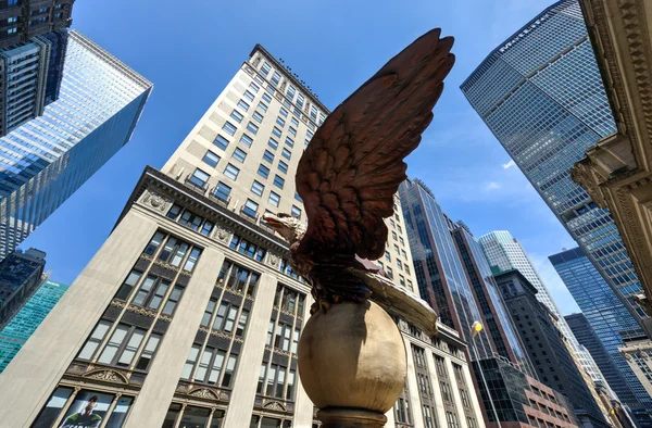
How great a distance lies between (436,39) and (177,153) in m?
27.1

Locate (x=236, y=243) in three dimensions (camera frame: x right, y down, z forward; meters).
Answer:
(-8.01, 2.67, 25.19)

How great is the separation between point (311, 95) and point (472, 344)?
60.0 meters

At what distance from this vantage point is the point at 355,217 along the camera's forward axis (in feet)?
14.1

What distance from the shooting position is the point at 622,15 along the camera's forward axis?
9.76 metres

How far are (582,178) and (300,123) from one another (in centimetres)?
3540

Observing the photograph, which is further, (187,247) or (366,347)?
(187,247)

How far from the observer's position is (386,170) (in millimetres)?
3922

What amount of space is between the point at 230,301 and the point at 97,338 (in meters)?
8.29

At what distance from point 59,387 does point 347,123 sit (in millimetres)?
19474

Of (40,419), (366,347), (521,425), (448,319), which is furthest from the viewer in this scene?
(448,319)

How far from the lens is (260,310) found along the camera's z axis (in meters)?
23.3

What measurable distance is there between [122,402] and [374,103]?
19.9 metres

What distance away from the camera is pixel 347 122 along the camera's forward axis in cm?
379

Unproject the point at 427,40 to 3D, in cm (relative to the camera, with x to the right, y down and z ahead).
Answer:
(121, -207, 336)

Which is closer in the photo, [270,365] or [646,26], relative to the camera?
[646,26]

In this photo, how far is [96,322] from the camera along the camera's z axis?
52.0 ft

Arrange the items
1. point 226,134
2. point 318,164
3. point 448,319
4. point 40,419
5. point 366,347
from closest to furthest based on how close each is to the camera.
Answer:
point 366,347 → point 318,164 → point 40,419 → point 226,134 → point 448,319

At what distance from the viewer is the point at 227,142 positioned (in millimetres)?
30797

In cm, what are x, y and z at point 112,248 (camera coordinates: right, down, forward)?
(-1369, 219, 1808)

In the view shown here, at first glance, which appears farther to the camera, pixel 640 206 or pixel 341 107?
pixel 640 206

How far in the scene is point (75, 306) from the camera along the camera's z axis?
15391 millimetres

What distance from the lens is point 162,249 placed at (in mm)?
20688
